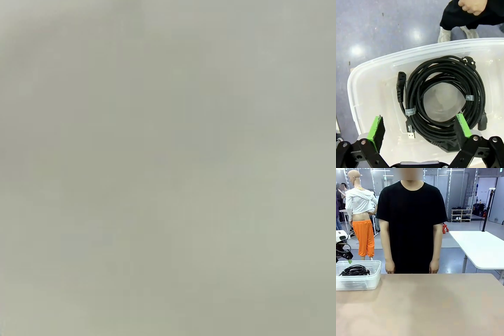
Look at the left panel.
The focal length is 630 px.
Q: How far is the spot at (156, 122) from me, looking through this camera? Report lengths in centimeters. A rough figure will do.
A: About 50 centimeters.
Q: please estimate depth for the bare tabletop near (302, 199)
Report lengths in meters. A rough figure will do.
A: About 0.42 meters.
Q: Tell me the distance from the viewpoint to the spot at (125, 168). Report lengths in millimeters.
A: About 462 millimeters.
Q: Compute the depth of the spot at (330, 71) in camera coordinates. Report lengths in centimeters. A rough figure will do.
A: About 53 centimeters.
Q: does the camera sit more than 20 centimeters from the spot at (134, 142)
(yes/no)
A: Yes.
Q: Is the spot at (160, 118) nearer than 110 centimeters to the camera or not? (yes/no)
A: Yes.
